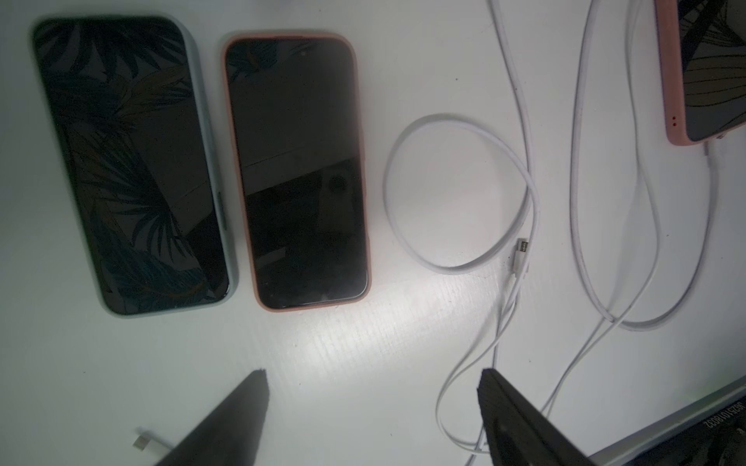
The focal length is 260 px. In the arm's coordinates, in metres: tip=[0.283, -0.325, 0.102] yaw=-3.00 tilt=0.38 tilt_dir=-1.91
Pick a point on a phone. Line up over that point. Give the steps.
Phone: at (291, 80)
Spot straight below the gripper: (351, 296)
Gap right in the picture ~ -0.031 m
Gap up in the picture ~ 0.123 m
Picture right, in the arm's axes = (cos(yaw), sin(yaw)) = (cos(-3.00), sin(-3.00)) = (-0.990, -0.141)
Picture up, in the arm's axes = (-sin(yaw), cos(yaw)) = (0.141, -0.990)
Move = gap right * picture right + gap up * picture up = -0.031 * (-0.990, -0.141) + 0.123 * (0.141, -0.990) = (0.048, -0.117) m
Target = tip + move = (0.283, -0.325) + (0.048, -0.117) = (0.331, -0.442) m
Distance to move = sqrt(0.048**2 + (-0.117)**2) = 0.126 m
Lined up already (within 0.02 m)? 0.126 >= 0.02, so no
